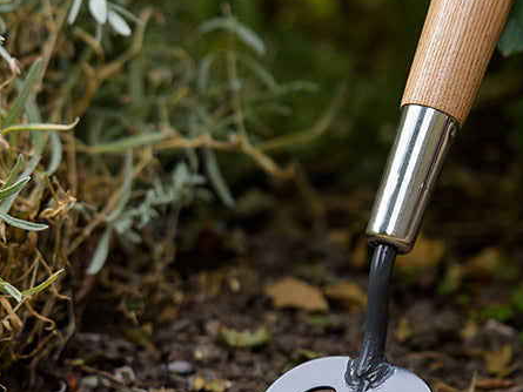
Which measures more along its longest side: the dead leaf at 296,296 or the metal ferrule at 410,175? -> metal ferrule
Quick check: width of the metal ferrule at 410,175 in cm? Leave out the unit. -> 2.4
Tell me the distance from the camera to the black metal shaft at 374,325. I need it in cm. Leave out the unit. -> 71.8
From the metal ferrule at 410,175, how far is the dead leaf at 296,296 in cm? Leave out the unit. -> 19.5
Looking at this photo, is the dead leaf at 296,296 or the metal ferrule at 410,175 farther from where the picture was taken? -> dead leaf
